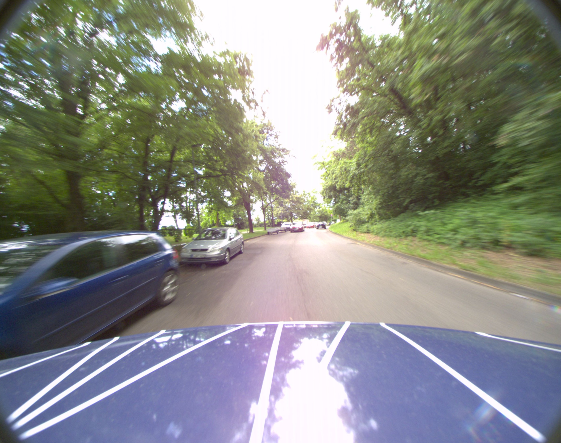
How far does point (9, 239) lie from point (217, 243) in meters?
12.3

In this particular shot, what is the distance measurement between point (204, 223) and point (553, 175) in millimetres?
57632

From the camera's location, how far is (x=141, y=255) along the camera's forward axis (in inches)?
137

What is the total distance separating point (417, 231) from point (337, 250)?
12.5 feet

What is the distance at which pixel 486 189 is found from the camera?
10063 mm

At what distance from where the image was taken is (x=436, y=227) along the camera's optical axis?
8.21 meters

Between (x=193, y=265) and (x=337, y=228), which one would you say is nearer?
(x=193, y=265)

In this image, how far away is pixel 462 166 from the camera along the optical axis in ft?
32.3

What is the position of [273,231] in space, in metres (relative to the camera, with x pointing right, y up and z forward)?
(-1.12, -1.12, 26.46)

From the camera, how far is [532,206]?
659 cm

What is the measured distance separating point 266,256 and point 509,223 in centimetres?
841

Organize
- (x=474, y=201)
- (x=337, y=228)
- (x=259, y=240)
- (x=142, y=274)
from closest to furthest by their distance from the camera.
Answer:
(x=142, y=274) < (x=474, y=201) < (x=259, y=240) < (x=337, y=228)

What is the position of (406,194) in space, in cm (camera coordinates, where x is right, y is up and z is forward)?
(759, 177, 1199)

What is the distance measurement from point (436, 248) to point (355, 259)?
2.84 meters

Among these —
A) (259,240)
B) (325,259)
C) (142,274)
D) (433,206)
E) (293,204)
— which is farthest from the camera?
(293,204)

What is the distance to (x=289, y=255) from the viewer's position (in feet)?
31.9

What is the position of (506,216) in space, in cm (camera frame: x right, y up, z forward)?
(754, 24, 660)

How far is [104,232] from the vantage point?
1638 cm

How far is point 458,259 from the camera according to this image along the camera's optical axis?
19.7ft

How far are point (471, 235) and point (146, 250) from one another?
8652 mm

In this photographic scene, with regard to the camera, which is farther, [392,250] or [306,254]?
[306,254]

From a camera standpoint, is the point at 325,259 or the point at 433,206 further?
the point at 433,206

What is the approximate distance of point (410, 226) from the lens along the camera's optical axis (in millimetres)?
9263
